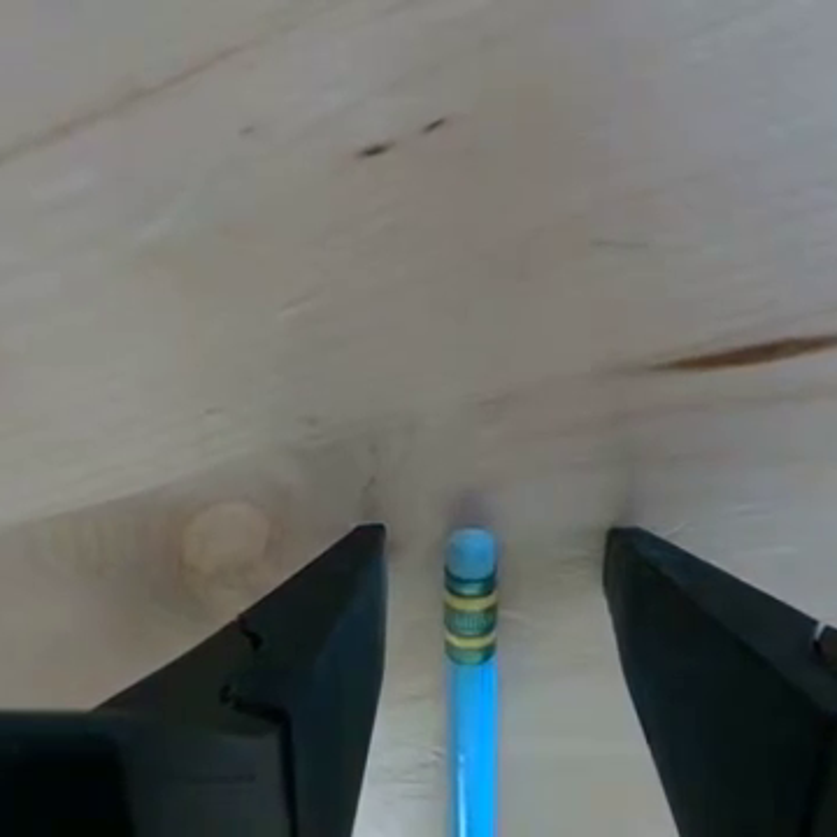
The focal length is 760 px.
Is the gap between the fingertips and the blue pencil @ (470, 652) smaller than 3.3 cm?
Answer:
yes
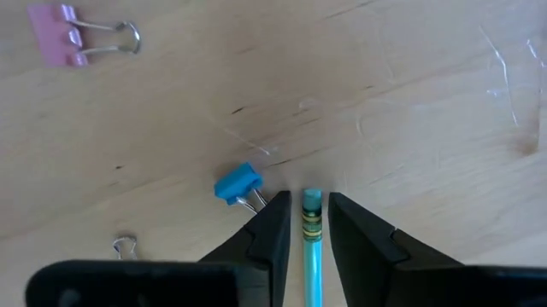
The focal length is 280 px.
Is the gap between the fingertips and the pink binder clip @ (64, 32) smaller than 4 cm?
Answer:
no
